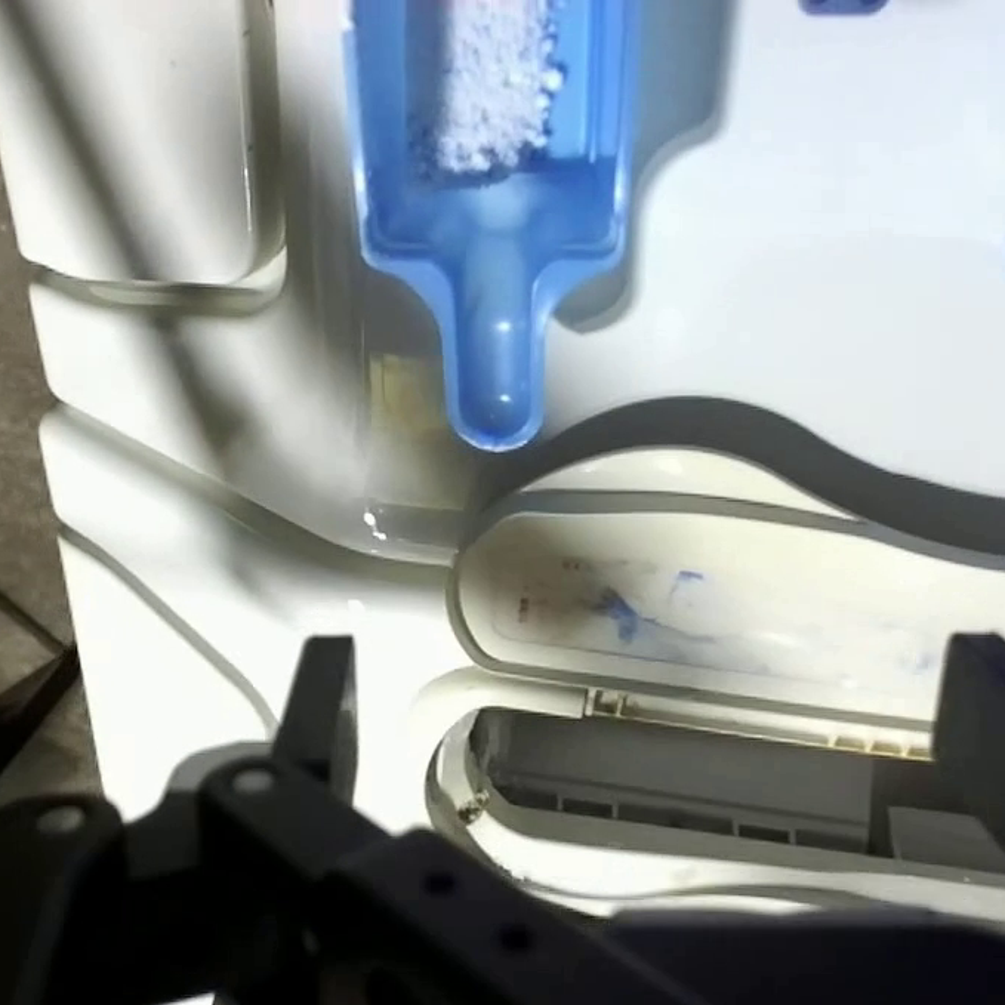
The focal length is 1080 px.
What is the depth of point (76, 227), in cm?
38.0
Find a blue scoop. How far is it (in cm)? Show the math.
Position in the image: (492, 239)
Edges: (360, 224), (625, 224)
Size in the image = 625 - 360 = 265 px
True size ~ 6.2 cm
Distance from the camera = focal length * true size / size in the image = 1080 * 6.2 / 265 = 25.3 cm
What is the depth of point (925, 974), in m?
0.089
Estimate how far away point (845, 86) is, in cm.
26.5
